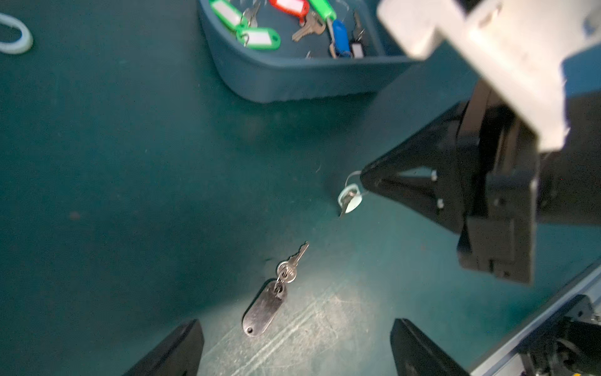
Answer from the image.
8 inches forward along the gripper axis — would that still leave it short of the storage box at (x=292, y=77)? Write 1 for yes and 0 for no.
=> 0
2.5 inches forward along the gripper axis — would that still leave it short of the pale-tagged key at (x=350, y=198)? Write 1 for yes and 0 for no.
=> 1
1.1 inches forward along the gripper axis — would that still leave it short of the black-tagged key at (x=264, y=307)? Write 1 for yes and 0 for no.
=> 1
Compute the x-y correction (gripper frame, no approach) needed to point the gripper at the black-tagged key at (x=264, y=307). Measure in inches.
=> 1.1 left, then 2.8 down
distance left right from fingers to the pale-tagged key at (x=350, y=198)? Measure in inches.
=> 2.1 right
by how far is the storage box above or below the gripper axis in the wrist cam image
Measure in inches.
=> 3.7 up
